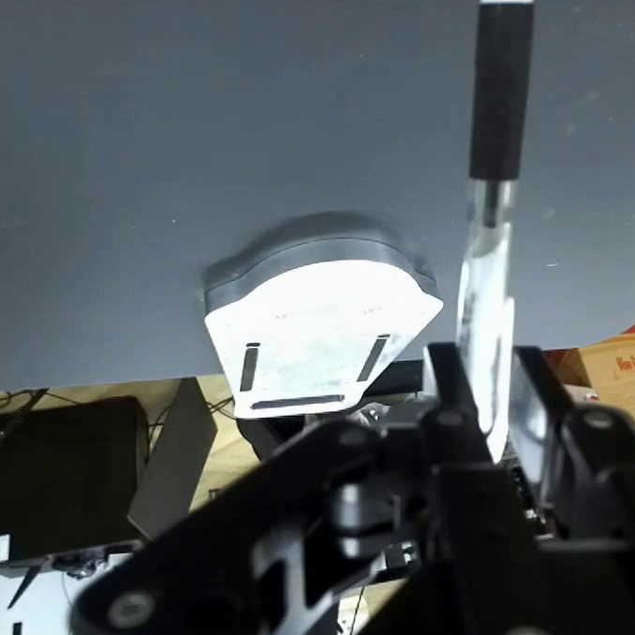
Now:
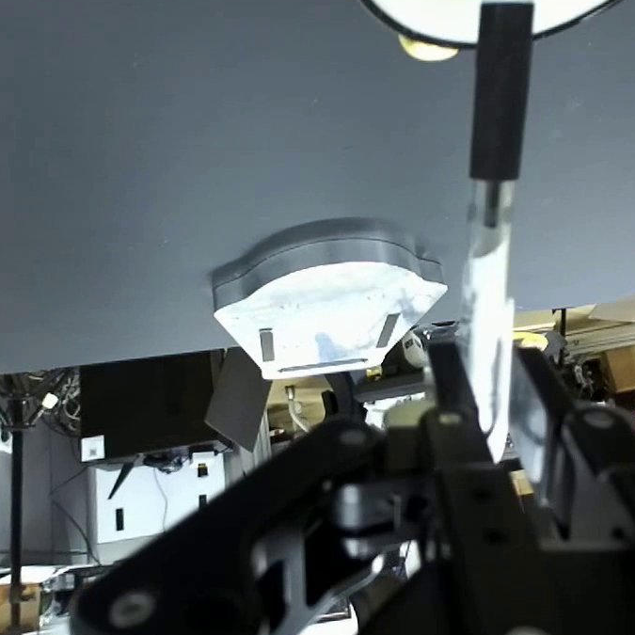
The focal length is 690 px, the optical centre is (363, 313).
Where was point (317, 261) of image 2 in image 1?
[318, 257]
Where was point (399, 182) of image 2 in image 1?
[414, 172]
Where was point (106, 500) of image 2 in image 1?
[4, 611]
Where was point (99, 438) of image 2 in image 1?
[4, 538]
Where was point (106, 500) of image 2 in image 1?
[4, 613]
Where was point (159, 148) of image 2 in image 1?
[193, 99]
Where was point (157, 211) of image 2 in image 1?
[171, 182]
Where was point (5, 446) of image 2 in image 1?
out of view
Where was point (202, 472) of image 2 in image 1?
hidden
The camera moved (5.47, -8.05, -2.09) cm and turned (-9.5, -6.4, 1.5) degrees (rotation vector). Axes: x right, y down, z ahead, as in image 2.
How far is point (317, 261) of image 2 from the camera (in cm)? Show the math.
In image 1: (318, 257)
Lens distortion: small
Without the rotation = (318, 257) rotated by (9.5, 6.4, -1.5) degrees = (392, 139)
Parallax in y = 139 - 261 = -122 px
Pixels from centre = 139 - 313 = -174 px
Depth = (focal length * move down - pixels from centre * move ahead) / parallax = (690 * (-8.05) - (-174) * (-2.09)) / (-122) = (-5554.5 - 363.66) / (-122) = -5918.16 / (-122) = 48.5 cm
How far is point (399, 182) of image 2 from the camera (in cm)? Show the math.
In image 1: (414, 172)
Lens distortion: small
Without the rotation = (414, 172) rotated by (9.5, 6.4, -1.5) degrees = (492, 42)
Parallax in y = 42 - 182 = -140 px
Pixels from centre = 42 - 313 = -271 px
Depth = (focal length * move down - pixels from centre * move ahead) / parallax = (690 * (-8.05) - (-271) * (-2.09)) / (-140) = (-5554.5 - 566.39) / (-140) = -6120.89 / (-140) = 43.7 cm
